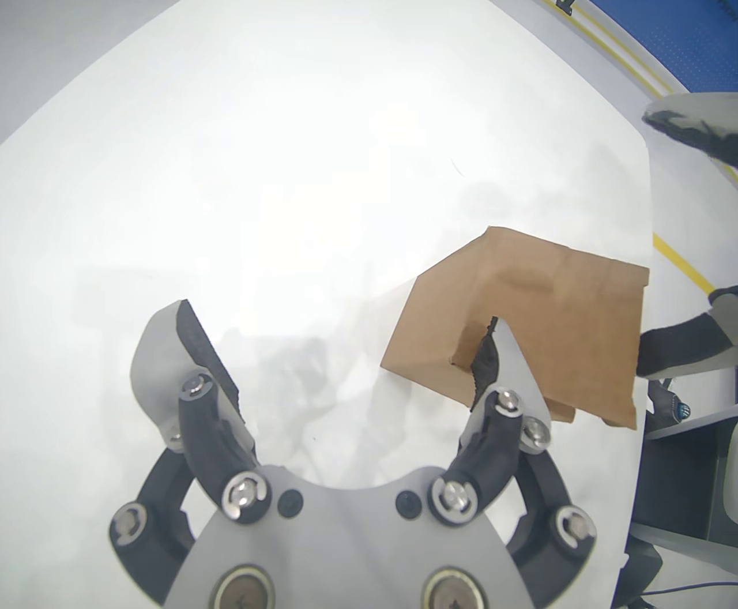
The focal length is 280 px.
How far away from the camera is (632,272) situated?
12.8cm

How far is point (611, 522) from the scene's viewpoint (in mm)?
229

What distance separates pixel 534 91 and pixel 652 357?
0.388 meters

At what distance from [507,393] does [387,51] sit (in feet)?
1.158

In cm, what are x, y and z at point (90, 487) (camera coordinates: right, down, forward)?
(-14.1, 9.6, 13.5)

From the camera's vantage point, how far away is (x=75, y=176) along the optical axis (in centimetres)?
16.4

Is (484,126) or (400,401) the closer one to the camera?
(400,401)

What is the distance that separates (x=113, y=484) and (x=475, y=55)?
1.734 ft

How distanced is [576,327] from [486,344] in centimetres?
5.4

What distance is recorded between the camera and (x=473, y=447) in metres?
0.070

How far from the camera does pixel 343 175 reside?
0.224m

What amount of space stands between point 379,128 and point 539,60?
0.334 metres

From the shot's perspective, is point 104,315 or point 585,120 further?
point 585,120

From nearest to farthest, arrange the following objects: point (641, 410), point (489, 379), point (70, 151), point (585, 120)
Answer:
point (489, 379)
point (70, 151)
point (641, 410)
point (585, 120)

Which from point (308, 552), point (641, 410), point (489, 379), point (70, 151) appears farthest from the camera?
point (641, 410)

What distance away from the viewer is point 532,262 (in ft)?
0.448

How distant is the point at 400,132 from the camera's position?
0.833 feet

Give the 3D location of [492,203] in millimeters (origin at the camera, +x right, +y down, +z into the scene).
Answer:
(137, -104, 269)

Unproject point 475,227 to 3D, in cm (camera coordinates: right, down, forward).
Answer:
(11.4, -7.6, 25.5)

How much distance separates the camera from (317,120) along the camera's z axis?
0.228 meters

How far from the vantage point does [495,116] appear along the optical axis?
0.303 meters

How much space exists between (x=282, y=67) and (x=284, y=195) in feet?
0.420

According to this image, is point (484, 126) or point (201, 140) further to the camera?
point (484, 126)
